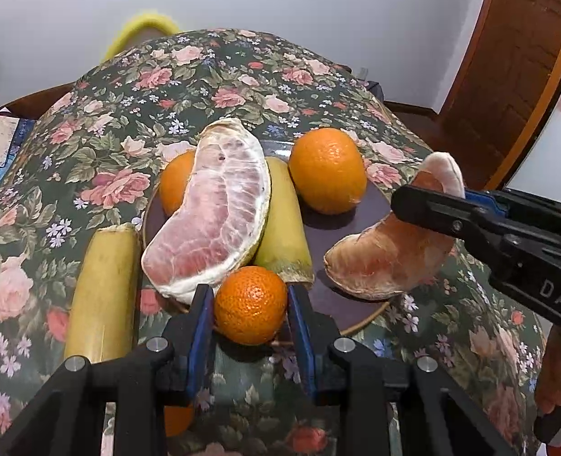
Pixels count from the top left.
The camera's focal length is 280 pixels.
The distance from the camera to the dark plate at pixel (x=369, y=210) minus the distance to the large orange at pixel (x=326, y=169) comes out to 4.1 centimetres.
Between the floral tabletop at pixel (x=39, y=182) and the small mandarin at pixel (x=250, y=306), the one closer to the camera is the small mandarin.
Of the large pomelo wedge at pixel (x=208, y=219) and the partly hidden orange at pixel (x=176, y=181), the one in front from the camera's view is the large pomelo wedge.
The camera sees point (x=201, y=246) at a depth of 13.8 centimetres.
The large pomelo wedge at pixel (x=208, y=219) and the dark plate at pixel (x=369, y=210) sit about 14.1 centimetres from each other.
